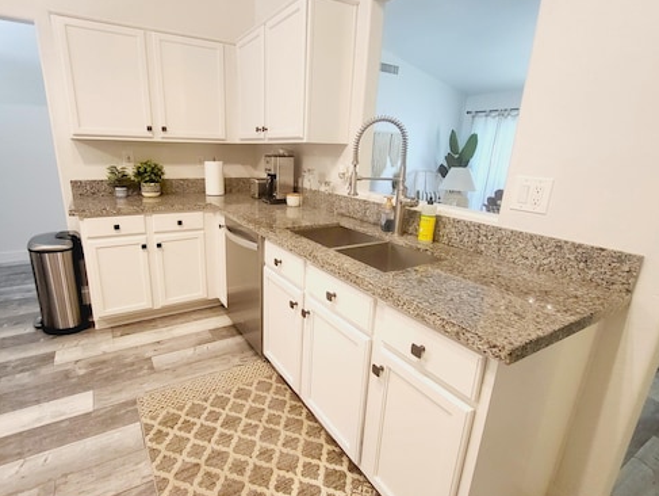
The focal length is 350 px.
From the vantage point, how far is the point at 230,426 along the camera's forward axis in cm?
166

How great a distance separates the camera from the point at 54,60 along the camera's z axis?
2.27 metres

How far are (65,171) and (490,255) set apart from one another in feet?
9.34

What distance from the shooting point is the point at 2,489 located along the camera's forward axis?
125 cm

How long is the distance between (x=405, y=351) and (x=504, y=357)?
337 millimetres

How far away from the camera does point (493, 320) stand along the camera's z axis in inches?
37.9

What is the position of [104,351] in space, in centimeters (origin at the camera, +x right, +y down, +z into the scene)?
(-148, 68, 215)

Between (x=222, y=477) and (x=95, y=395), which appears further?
(x=95, y=395)

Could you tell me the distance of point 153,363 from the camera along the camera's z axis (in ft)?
6.81

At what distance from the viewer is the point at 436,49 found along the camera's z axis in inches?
180

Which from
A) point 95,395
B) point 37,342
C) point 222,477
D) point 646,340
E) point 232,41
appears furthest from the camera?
point 232,41

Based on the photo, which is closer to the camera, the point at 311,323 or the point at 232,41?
the point at 311,323

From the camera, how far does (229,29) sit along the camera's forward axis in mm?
2942

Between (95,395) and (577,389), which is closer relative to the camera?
(577,389)

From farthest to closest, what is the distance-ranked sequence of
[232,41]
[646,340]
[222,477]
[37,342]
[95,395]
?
[232,41]
[37,342]
[95,395]
[222,477]
[646,340]

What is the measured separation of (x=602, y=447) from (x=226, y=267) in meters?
2.10

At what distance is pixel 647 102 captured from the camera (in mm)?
1104

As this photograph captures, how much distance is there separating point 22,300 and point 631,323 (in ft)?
12.7

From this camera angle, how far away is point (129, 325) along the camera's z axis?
2.49 m

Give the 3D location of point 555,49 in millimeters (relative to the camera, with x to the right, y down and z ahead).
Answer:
(746, -664, 1278)

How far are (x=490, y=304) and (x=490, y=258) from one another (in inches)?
20.0

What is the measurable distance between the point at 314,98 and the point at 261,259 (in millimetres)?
988

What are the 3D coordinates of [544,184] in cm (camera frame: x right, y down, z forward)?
(76, -22, 135)
